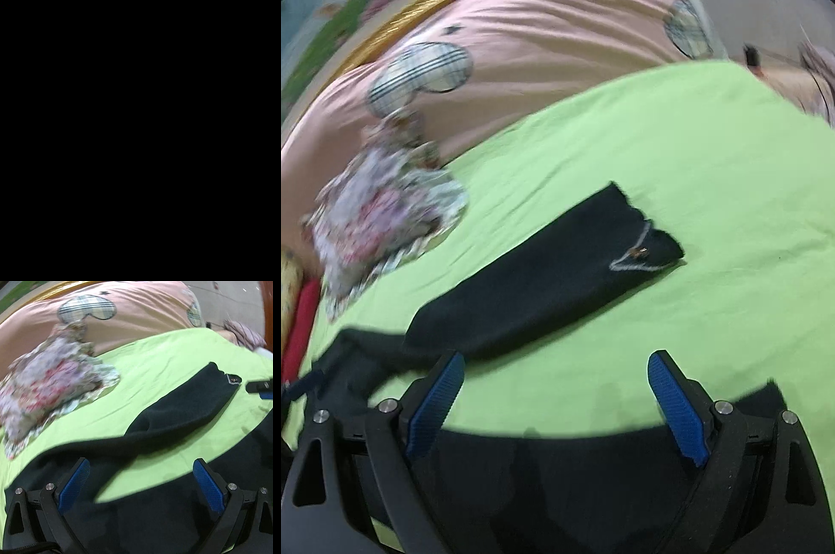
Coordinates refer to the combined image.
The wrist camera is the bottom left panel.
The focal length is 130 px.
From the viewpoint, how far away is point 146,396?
290 mm

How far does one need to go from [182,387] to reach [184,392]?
0.013 m

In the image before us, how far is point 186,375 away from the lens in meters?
0.304

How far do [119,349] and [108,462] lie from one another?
40.2 centimetres

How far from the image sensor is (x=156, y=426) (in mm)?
187

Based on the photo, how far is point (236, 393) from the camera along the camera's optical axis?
22.5cm

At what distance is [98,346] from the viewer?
404 mm

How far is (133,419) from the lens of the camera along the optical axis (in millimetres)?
254

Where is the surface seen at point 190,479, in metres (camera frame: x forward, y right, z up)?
(0.141, 0.068, -0.079)

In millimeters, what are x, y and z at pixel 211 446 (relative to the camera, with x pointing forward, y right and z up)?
(171, 115, -44)

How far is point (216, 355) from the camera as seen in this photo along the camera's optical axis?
35.5cm

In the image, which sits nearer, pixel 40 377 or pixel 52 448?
pixel 52 448

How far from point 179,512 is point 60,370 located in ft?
1.295

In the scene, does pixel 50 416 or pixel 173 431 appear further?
pixel 50 416

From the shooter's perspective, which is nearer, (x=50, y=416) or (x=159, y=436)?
(x=159, y=436)

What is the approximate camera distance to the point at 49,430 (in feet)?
0.920

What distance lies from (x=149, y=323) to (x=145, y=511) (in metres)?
0.616
